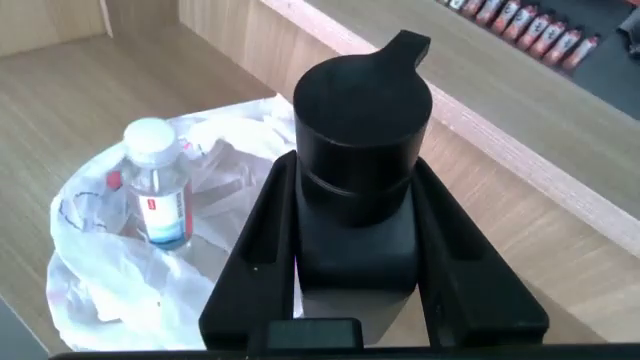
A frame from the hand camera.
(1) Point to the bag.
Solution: (110,270)
